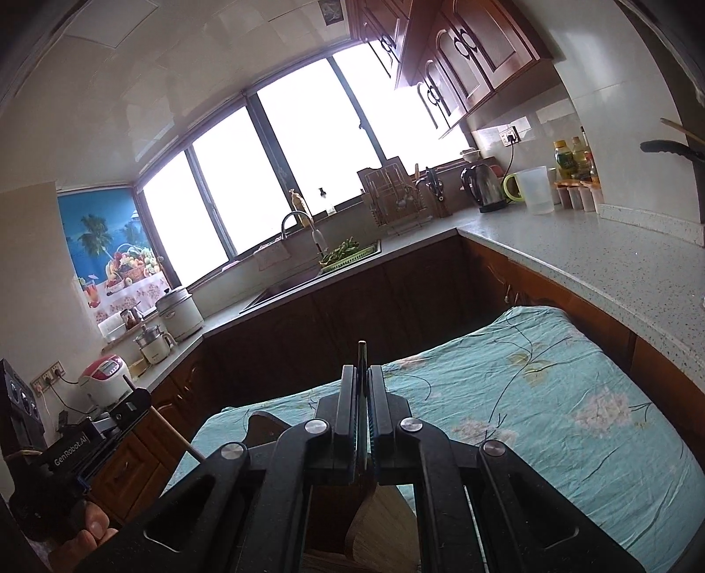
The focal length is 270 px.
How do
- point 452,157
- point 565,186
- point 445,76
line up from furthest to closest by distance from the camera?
point 452,157 > point 445,76 > point 565,186

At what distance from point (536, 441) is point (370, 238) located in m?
1.468

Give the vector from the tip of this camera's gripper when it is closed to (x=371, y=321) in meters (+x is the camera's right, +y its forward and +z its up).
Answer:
(0.058, 1.039, -0.052)

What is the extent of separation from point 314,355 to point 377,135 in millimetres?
1381

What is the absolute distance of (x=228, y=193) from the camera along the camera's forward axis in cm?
169.1

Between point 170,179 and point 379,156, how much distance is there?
5.376 feet

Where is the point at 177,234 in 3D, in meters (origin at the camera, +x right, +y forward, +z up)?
(-1.448, 1.785, 0.542)

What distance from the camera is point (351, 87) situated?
4.515 feet

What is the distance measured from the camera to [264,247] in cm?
164.5

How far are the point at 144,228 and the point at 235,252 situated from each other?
35.82 inches

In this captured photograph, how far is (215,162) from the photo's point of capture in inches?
63.14

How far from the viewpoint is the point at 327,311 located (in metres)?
1.171

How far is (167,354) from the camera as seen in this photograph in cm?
116.8

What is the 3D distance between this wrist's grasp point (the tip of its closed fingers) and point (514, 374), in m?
0.273

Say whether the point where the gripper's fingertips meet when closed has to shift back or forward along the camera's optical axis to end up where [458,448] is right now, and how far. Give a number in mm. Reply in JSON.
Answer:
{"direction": "back", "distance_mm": 62}

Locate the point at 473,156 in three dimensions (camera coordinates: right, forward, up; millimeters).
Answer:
(700, 1360, 878)

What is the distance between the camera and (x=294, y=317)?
119.9 centimetres

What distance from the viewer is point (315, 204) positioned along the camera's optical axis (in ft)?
5.462

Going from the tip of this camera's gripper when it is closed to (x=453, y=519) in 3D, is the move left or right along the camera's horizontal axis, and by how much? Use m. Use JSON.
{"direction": "right", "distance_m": 0.019}

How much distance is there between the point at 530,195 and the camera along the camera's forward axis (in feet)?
2.309

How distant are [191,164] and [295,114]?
888 mm

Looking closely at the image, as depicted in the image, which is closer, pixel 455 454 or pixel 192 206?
pixel 455 454

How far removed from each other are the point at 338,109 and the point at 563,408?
187.5 centimetres

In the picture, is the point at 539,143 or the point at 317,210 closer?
the point at 539,143

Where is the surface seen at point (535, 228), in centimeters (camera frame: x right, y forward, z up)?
(48.1, 60.1, 19.7)

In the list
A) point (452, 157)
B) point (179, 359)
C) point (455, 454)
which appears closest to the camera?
point (455, 454)

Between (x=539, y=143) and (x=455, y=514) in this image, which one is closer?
(x=455, y=514)
